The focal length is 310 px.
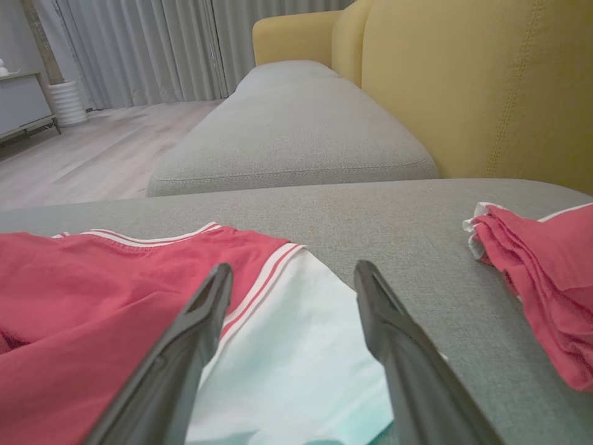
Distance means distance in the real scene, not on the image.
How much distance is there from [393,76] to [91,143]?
215.2 cm

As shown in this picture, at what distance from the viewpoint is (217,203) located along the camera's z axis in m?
0.334

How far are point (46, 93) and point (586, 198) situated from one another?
10.681ft

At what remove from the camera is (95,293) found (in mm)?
185

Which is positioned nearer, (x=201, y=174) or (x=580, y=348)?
(x=580, y=348)

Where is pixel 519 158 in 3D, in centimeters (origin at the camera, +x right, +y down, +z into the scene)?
(35.1, -10.0, 48.9)

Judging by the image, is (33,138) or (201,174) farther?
(33,138)

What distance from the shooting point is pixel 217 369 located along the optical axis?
0.475 ft

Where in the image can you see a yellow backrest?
[511,86]

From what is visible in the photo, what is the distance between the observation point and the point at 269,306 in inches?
6.97

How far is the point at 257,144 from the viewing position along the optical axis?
23.64 inches

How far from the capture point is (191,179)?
0.549 meters

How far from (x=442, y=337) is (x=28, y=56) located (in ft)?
11.885

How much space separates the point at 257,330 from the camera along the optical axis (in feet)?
0.539

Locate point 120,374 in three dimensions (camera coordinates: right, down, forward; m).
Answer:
(-0.085, 0.073, 0.138)

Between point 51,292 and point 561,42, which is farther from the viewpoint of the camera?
point 561,42

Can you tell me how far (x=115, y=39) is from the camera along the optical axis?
3.108 m

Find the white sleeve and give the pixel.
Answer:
(294, 364)

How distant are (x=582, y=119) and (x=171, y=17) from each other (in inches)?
139.81
